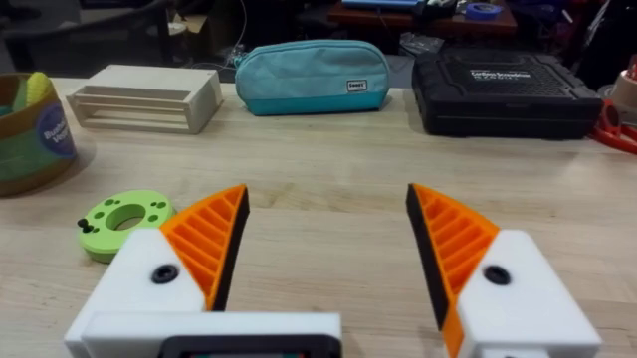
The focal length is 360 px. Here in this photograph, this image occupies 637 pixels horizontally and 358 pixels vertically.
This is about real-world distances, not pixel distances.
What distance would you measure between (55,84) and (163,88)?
289mm

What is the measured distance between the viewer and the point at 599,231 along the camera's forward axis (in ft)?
1.237

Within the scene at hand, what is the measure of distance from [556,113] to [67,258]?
600 millimetres

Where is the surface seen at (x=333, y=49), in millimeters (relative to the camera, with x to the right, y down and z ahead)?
(17, -186, 542)

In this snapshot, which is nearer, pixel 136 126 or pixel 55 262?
pixel 55 262

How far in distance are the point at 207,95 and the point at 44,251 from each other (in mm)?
291

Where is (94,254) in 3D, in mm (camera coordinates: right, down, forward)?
(-216, 76, 343)

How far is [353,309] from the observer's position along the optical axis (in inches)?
12.26

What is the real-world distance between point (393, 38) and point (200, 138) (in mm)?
1108

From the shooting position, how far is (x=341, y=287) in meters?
0.328

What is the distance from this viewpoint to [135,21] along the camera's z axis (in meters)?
1.095

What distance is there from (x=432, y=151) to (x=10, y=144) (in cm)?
49.3

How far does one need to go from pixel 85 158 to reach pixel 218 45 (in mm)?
2896

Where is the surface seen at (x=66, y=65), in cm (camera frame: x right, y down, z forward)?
(-71.2, -30.2, 100.8)

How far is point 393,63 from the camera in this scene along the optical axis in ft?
4.794

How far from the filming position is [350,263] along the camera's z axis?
1.147 feet

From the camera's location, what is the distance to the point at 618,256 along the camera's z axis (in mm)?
353

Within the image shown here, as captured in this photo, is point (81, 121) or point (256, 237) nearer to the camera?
point (256, 237)

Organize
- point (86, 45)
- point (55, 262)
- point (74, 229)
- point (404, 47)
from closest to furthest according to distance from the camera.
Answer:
1. point (55, 262)
2. point (74, 229)
3. point (86, 45)
4. point (404, 47)

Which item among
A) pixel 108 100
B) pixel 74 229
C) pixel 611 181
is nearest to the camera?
pixel 74 229

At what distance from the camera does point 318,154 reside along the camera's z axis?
48.7 cm

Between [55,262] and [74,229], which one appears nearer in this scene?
[55,262]

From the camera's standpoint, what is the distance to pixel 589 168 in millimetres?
459
